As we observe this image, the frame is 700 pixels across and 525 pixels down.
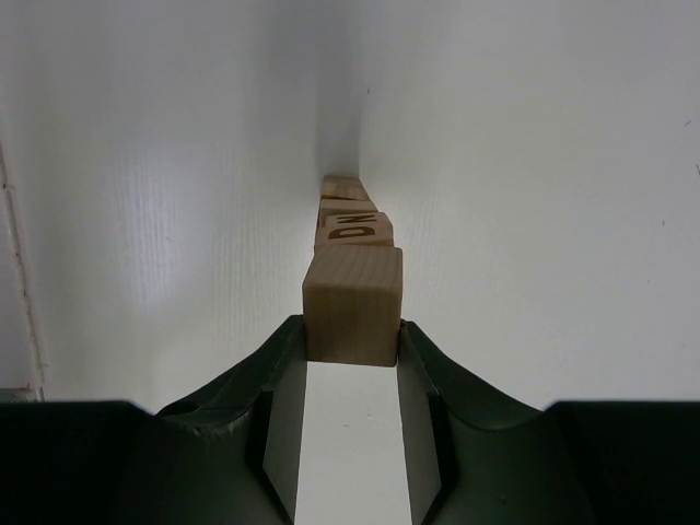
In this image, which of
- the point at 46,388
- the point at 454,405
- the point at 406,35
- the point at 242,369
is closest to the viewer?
the point at 454,405

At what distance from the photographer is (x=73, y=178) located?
0.341m

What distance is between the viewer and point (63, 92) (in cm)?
32.2

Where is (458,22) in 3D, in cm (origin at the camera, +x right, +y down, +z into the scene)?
(7.7, -18.7, 32.5)

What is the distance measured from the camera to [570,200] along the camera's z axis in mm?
374

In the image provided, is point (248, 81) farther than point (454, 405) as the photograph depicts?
Yes

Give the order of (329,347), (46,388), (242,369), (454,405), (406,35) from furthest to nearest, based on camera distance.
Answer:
(46,388) > (406,35) > (329,347) > (242,369) > (454,405)

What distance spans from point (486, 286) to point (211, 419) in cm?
35.9

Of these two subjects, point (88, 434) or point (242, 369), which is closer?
point (88, 434)

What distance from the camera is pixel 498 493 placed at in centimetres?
5.3

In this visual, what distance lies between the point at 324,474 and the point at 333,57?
15.64 inches

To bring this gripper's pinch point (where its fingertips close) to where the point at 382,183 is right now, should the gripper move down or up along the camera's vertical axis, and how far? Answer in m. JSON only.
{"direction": "up", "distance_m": 0.092}

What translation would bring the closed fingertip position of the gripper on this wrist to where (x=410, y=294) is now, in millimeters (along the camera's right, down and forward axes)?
(51, 3, 243)

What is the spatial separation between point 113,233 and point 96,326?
0.294ft

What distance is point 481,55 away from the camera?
33.3cm

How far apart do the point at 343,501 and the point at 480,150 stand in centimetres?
38.5

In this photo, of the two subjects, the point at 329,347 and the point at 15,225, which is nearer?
the point at 329,347

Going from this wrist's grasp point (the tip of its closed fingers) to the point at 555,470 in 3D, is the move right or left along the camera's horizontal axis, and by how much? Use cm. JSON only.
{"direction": "right", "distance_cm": 2.1}

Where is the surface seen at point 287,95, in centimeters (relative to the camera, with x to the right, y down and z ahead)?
(-5.5, -13.4, 33.3)

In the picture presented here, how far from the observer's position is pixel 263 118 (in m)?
0.337

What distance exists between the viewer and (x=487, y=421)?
6.2cm

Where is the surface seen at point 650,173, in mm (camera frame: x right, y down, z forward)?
(254, -82, 370)

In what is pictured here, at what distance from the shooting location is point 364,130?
0.345 metres

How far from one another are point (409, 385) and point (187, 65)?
0.313m

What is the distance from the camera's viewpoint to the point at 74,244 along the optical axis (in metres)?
0.357

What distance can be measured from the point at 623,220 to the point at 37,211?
1.644 feet

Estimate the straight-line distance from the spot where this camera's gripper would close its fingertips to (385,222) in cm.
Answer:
6.4
